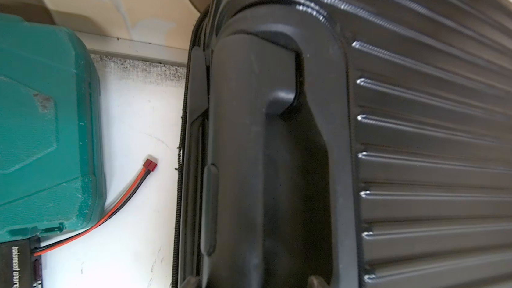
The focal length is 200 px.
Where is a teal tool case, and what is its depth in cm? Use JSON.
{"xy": [33, 171], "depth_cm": 18.2}
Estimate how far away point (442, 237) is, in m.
0.133
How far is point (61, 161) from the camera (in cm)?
19.0
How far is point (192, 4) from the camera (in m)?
0.247
